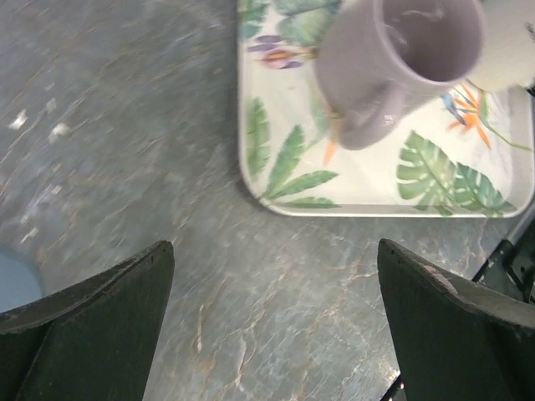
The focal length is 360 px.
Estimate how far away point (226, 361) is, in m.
0.271
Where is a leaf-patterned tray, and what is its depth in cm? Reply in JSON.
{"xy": [450, 167], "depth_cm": 34.9}
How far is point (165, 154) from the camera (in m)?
0.269
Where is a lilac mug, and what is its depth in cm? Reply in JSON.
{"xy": [411, 50], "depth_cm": 29.5}
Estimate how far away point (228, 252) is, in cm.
27.8
